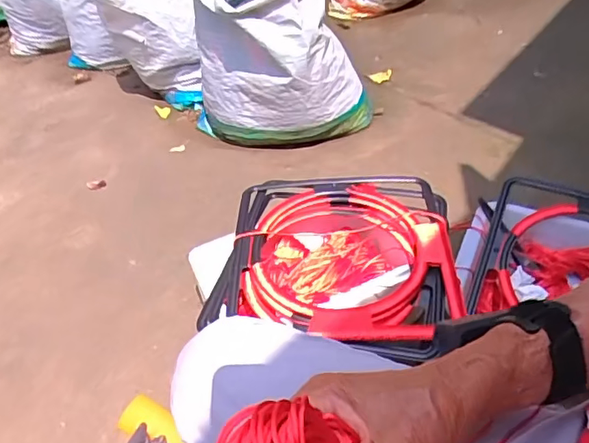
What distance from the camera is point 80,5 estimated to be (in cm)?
166.1

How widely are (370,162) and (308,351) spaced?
915 millimetres

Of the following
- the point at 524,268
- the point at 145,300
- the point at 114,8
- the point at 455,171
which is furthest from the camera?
the point at 114,8

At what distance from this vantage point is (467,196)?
4.077ft

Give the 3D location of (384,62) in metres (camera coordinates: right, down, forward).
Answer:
(0.278, -0.492, 1.619)

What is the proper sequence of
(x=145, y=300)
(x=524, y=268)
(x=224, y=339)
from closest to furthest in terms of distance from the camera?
(x=224, y=339)
(x=524, y=268)
(x=145, y=300)

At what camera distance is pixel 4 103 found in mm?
1647

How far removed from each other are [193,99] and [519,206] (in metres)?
0.97

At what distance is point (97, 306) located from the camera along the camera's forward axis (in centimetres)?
98.9

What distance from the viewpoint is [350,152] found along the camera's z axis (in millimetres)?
1318

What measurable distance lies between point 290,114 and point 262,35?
211 millimetres

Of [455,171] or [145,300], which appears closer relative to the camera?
[145,300]

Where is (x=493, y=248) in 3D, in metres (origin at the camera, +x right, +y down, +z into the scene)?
(0.352, 0.048, 0.932)

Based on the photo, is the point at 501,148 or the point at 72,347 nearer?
the point at 72,347

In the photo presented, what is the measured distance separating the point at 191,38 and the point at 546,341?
4.330 feet

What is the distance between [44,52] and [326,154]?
126.2 centimetres

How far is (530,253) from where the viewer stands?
3.106 feet

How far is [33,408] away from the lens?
2.767 ft

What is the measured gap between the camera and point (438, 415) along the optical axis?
27.4 cm

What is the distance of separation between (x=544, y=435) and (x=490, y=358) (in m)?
0.11

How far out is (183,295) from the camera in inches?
39.78

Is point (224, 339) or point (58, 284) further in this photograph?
point (58, 284)

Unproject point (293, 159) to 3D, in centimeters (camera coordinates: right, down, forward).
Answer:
(-0.3, -15.5, 129.9)
